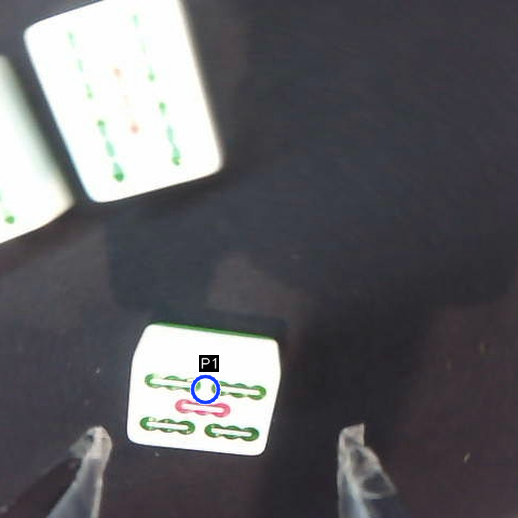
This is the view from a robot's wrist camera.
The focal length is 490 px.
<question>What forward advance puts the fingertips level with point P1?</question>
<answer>4.6 cm</answer>
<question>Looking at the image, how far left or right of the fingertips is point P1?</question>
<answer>Left 0.9 cm</answer>
